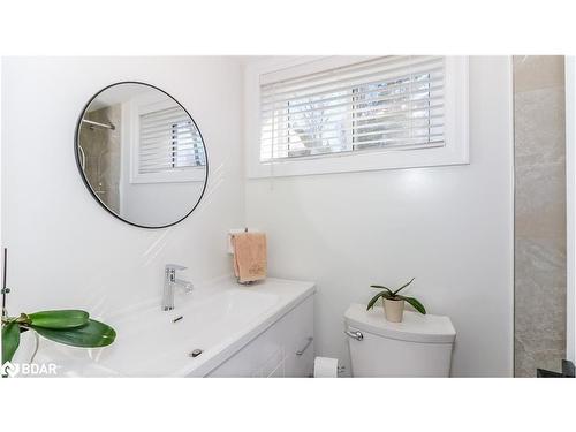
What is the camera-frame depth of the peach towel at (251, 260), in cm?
134.3
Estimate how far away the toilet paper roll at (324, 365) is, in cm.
106.1
